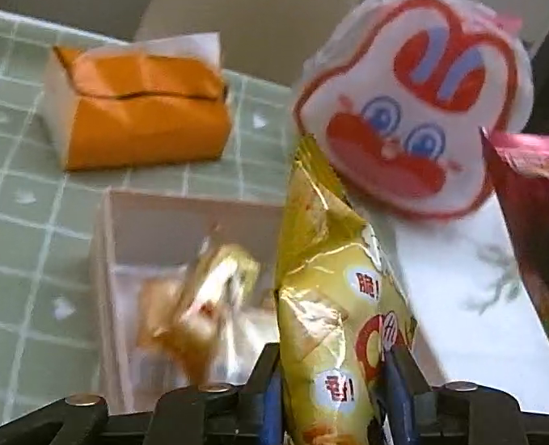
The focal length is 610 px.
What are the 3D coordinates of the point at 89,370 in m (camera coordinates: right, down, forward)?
(-0.116, 0.091, 0.356)

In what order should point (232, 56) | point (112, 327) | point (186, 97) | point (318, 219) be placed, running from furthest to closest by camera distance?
1. point (232, 56)
2. point (186, 97)
3. point (112, 327)
4. point (318, 219)

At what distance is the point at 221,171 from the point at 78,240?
16.3 cm

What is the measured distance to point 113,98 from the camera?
0.462 metres

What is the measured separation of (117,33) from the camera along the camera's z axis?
4.273 ft

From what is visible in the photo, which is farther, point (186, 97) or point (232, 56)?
point (232, 56)

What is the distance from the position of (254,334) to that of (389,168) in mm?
280

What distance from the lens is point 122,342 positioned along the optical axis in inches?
11.86

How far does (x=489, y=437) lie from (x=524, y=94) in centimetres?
50.5

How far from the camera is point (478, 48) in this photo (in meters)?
0.496

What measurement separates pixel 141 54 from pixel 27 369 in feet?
0.878

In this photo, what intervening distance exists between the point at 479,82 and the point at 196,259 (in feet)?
0.991

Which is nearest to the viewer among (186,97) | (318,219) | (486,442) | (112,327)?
(486,442)

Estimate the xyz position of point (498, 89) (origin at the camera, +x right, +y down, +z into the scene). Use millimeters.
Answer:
(200, -121, 511)

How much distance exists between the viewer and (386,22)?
0.512 m

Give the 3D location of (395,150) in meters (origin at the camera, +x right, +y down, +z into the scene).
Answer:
(0.112, -0.067, 0.550)

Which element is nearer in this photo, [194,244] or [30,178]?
[194,244]

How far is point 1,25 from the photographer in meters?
0.553

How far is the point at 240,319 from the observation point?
1.104 ft

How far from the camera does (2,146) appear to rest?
1.541 ft

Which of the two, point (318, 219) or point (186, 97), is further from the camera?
point (186, 97)

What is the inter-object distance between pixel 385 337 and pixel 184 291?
238 millimetres

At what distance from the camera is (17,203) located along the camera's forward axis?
43.3 centimetres
